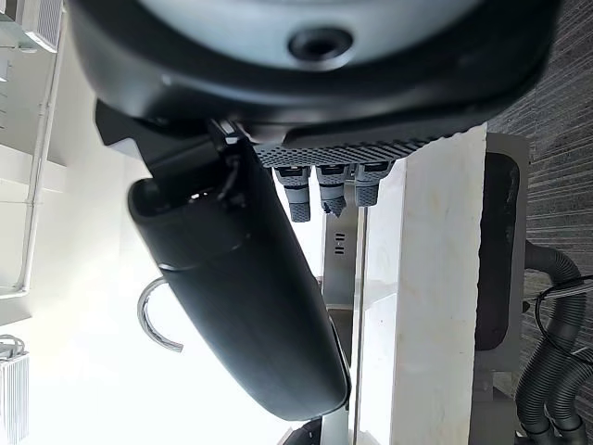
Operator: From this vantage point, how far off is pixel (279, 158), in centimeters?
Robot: Estimated at 8.6 centimeters.
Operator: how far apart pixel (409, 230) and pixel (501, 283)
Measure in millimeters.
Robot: Somewhere around 226 millimeters.
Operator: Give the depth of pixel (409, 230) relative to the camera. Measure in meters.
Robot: Approximately 0.190 meters.
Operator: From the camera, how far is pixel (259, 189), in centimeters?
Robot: It's about 6.2 centimeters away.
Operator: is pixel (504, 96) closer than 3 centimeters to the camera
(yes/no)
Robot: no
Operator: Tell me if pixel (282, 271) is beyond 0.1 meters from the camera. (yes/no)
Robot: no
